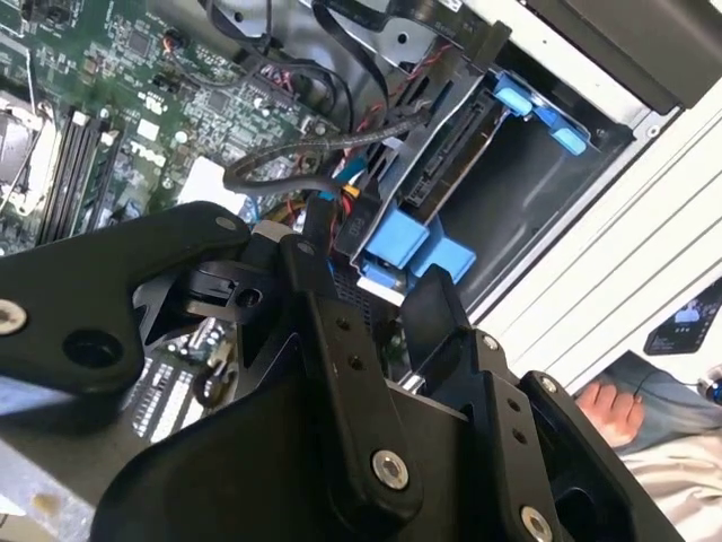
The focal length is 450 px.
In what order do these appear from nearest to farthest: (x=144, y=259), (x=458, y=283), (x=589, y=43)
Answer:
1. (x=144, y=259)
2. (x=589, y=43)
3. (x=458, y=283)

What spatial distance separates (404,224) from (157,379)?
329 millimetres

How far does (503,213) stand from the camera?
255mm

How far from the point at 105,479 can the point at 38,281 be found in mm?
31

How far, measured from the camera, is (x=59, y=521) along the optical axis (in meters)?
0.060

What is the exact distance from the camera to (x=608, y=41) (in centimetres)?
16.1

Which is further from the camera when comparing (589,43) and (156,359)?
(156,359)

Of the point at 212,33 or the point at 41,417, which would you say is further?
the point at 212,33

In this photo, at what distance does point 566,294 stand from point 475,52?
354mm

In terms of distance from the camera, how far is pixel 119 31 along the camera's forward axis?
0.295 meters

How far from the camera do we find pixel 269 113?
0.321 metres

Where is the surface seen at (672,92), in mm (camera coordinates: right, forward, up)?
(120, 169, 68)

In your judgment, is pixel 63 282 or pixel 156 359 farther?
pixel 156 359

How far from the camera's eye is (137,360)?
0.065m

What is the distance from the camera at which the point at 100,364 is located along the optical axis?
0.217 ft

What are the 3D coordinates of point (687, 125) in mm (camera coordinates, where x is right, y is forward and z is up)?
(253, 341, 111)

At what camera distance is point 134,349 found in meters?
0.067

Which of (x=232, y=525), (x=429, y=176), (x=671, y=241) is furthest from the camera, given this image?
(x=671, y=241)

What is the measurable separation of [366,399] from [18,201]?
0.401 metres

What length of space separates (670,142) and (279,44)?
0.308 metres

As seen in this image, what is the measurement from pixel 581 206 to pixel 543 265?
228 millimetres

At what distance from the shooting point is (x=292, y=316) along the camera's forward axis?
98mm

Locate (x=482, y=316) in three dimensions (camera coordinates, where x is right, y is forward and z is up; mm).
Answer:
(65, 236, -25)
